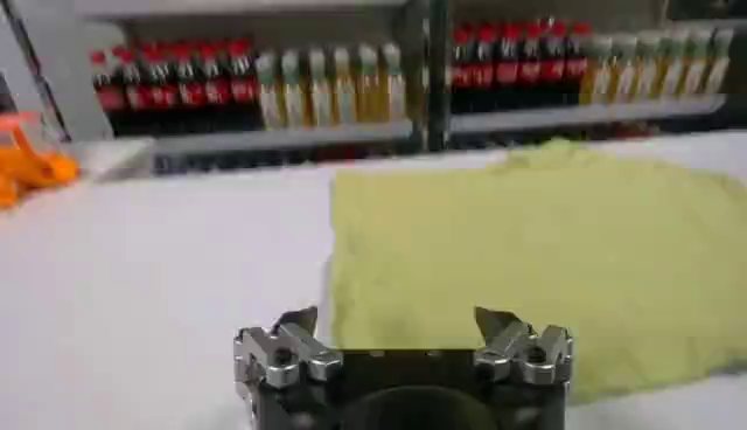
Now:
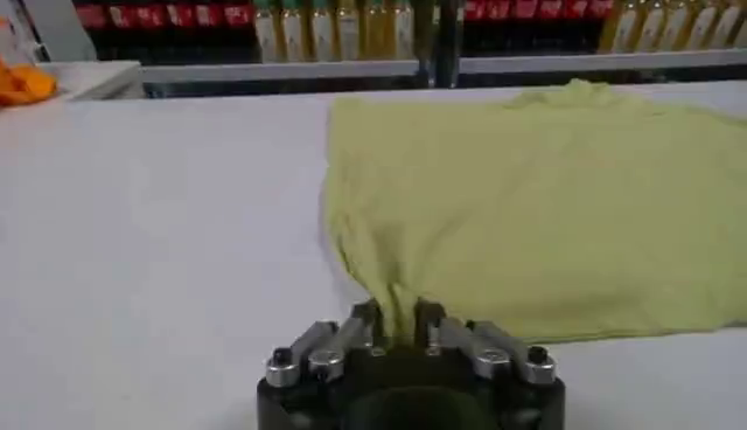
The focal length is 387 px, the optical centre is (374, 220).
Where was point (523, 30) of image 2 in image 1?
[507, 92]
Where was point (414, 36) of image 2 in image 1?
[407, 101]
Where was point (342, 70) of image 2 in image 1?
[341, 136]
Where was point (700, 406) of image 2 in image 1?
out of view
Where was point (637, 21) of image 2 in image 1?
[612, 79]
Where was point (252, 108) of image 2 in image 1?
[259, 182]
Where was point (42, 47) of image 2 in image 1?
[66, 132]
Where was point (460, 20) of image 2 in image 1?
[448, 85]
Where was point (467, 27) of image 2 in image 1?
[455, 91]
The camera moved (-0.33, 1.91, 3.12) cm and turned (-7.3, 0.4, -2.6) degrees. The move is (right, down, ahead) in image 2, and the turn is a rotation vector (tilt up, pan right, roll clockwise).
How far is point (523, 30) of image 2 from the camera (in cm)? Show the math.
Same point in image 1: (507, 92)
Lens distortion: small
With the camera's turn undone = (507, 92) rotated by (7.3, -0.4, 2.6) degrees = (518, 42)
Disparity in y = 42 - 30 = 12 px
Pixels from centre = 42 - 220 = -178 px
Depth = (focal length * move down - pixels from centre * move ahead) / disparity = (387 * 1.91 - (-178) * 3.12) / 12 = (739.17 - (-555.36)) / 12 = 1294.53 / 12 = 107.9 cm
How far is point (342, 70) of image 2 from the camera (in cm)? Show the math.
Same point in image 1: (341, 136)
Lens distortion: small
With the camera's turn undone = (341, 136) rotated by (7.3, -0.4, 2.6) degrees = (342, 81)
Disparity in y = 81 - 70 = 11 px
Pixels from centre = 81 - 220 = -139 px
Depth = (focal length * move down - pixels from centre * move ahead) / disparity = (387 * 1.91 - (-139) * 3.12) / 11 = (739.17 - (-433.68)) / 11 = 1172.85 / 11 = 106.6 cm
